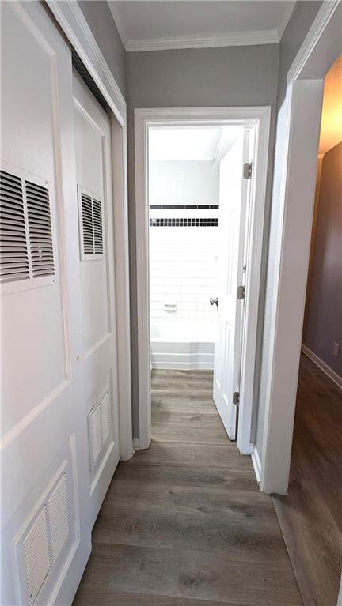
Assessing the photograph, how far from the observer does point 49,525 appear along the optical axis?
32.9 inches

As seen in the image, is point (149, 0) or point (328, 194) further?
point (328, 194)

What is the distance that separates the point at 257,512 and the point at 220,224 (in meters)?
1.94

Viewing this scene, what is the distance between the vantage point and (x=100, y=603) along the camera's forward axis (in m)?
1.02

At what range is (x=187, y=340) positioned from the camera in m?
3.11

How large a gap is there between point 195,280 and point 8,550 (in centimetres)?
317

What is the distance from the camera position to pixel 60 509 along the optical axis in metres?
0.90

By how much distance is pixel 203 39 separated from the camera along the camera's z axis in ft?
4.57

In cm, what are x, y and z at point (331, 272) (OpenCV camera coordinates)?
(182, -35, 304)

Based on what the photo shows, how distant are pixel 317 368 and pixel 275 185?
2.56 meters

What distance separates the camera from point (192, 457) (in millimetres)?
1770

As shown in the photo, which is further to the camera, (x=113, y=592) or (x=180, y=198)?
(x=180, y=198)

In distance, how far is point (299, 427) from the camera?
209 cm

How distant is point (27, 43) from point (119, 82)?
0.85 m

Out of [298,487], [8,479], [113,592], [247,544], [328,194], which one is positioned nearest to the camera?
[8,479]

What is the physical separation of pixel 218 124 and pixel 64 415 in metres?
1.64

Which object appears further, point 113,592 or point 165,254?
point 165,254

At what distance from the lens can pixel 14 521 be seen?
669mm

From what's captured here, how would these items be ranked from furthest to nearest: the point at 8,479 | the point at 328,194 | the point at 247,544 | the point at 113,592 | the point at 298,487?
the point at 328,194, the point at 298,487, the point at 247,544, the point at 113,592, the point at 8,479

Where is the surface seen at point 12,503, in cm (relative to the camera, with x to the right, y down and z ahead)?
(-39, 49, 66)

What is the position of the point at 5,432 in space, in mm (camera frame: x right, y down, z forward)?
(-391, 307, 636)

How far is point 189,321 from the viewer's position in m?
3.68

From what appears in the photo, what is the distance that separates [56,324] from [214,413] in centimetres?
178
